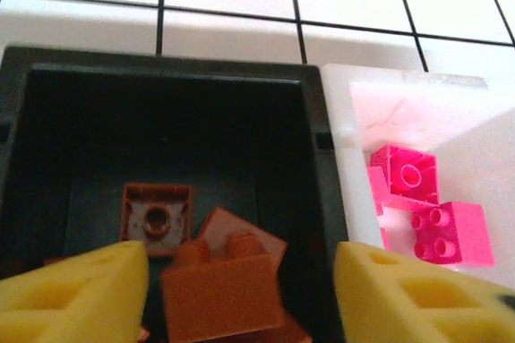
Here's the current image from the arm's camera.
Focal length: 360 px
- How far left or right of the fingertips is the white container at 458,118?
- 0.113 m right
- How far left or right of the fingertips is the black container at 84,124?
- 0.069 m left
- Quick check: fingertips to the white container at 458,118, along the approach axis, how far?
- 0.096 m
- vertical offset, wrist-cam image, gripper line to the black container at 84,124
- 0.004 m up
- How far forward must the end effector still travel before its fingertips draw even with the black container at 84,124?
- 0.074 m
